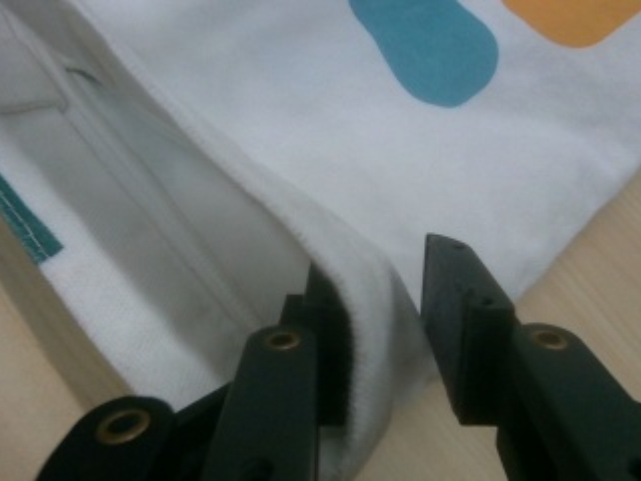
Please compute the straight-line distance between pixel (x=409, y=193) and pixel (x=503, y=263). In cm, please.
roughly 4.4 centimeters

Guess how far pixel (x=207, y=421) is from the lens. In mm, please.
roughly 63 millimeters

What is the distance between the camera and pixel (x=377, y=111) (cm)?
roughly 17.0 centimeters

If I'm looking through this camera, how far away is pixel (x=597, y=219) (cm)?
roughly 19.8 centimeters

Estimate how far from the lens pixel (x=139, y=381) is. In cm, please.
roughly 9.1 centimeters

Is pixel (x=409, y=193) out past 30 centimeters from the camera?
no

